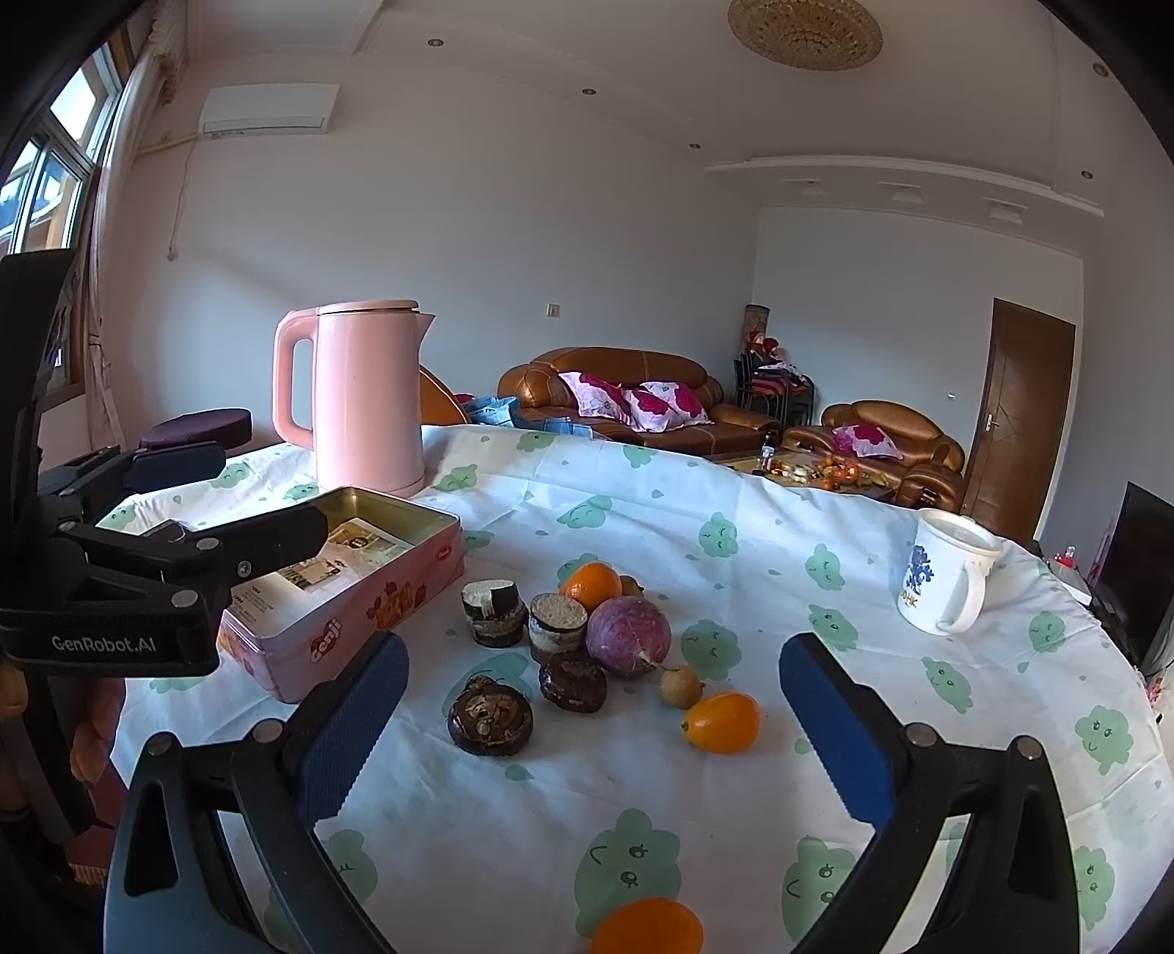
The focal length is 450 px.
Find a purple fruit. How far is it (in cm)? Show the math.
Location: (629, 637)
Opposite edges: (598, 607), (656, 664)
Apparent size = sqrt((656 - 598)^2 + (664 - 607)^2) = 81 px
Real size: about 4.8 cm
Depth = focal length * real size / apparent size = 450 * 4.8 / 81 = 26.7 cm
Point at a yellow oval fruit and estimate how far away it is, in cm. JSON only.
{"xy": [723, 723], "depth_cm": 20.4}
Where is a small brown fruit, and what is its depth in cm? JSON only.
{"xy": [682, 687], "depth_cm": 23.7}
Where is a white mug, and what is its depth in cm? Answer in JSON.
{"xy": [943, 591], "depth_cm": 30.5}
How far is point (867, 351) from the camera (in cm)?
349.3
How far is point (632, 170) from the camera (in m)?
2.862
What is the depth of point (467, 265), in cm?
242.5
